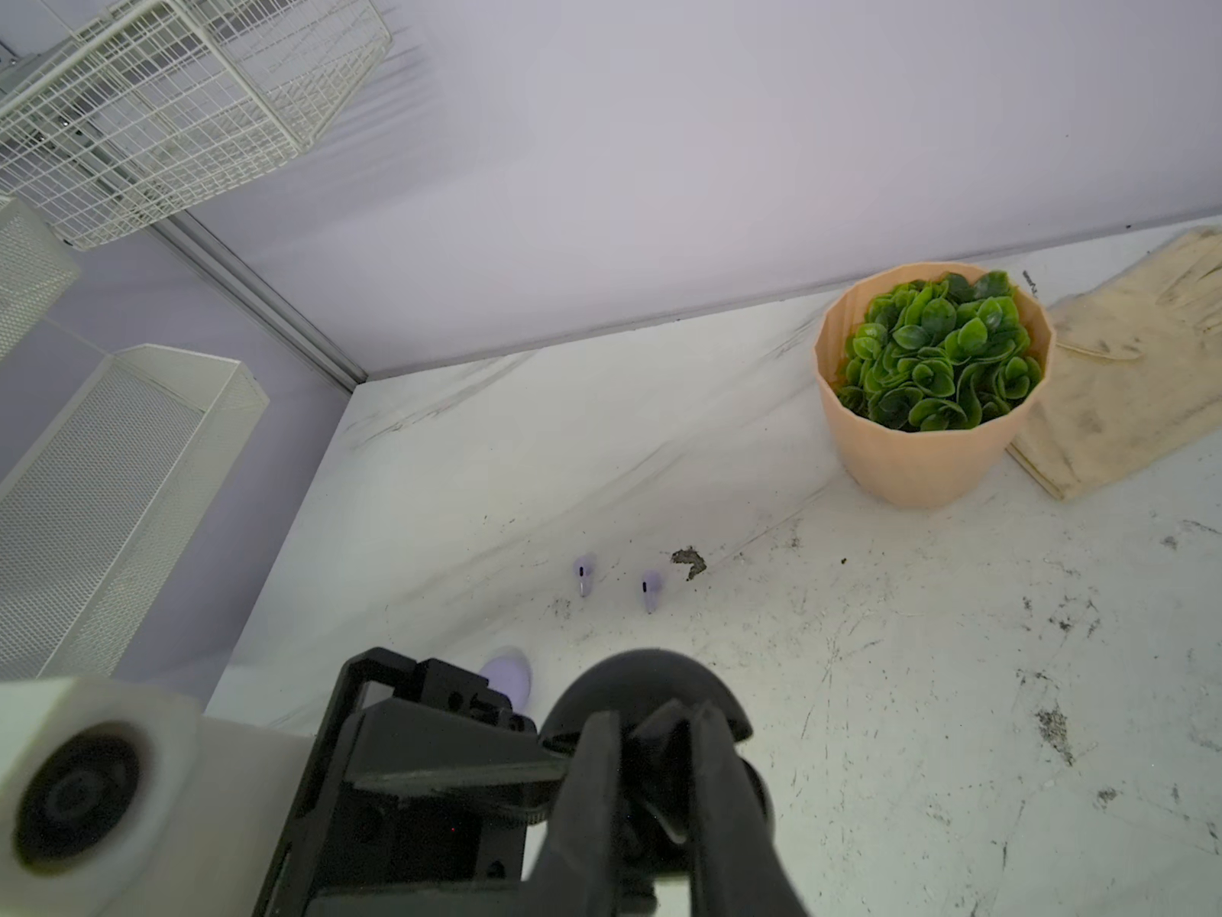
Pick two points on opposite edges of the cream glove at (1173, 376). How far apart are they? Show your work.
True size ~ 13.9 cm
Opposite edges: (1118, 276), (1205, 434)
Size in pixels = sqrt((1205 - 1118)**2 + (434 - 276)**2) = 180 px
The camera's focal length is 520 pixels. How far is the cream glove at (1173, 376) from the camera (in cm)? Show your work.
Distance from the camera = focal length * true size / size in pixels = 520 * 13.9 / 180 = 40.2 cm
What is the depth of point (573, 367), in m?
0.617
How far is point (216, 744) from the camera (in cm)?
12.6
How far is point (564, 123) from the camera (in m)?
0.463
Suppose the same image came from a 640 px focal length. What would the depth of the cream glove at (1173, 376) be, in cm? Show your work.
Distance from the camera = focal length * true size / size in pixels = 640 * 13.9 / 180 = 49.4 cm
